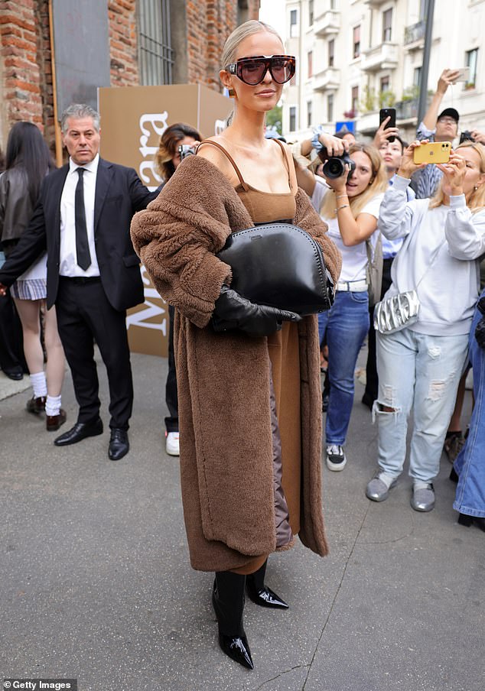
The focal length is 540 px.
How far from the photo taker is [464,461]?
3.03m

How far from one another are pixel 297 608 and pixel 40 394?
277cm

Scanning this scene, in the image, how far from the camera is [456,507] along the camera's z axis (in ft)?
9.52

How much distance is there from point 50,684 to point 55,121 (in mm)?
4801

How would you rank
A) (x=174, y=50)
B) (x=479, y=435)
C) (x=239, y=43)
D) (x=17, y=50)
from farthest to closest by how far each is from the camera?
(x=174, y=50) → (x=17, y=50) → (x=479, y=435) → (x=239, y=43)

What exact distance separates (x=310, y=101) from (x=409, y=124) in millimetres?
14916

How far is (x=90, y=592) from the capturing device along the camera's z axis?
238 cm

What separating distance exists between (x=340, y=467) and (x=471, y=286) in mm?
1404

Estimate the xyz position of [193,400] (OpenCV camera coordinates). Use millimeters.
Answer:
(-158, 180, 1751)

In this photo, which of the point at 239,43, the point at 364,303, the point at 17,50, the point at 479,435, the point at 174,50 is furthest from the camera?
the point at 174,50

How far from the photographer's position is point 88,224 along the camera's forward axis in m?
3.46

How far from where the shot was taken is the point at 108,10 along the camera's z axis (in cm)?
579

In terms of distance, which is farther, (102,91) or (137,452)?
(102,91)

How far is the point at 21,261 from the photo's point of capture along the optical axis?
12.1 feet

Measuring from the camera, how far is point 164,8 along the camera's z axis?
7.67 meters

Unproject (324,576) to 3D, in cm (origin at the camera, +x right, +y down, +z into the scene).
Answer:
(38, 108, 252)

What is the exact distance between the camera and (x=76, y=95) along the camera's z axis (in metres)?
5.27

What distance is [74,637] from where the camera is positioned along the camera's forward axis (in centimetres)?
213

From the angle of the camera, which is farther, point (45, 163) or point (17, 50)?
point (17, 50)

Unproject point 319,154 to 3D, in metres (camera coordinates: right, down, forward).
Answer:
(0.39, -0.97, 2.75)

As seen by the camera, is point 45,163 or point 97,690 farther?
point 45,163

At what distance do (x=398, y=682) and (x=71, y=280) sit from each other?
2857 millimetres

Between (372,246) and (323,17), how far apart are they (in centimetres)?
4528
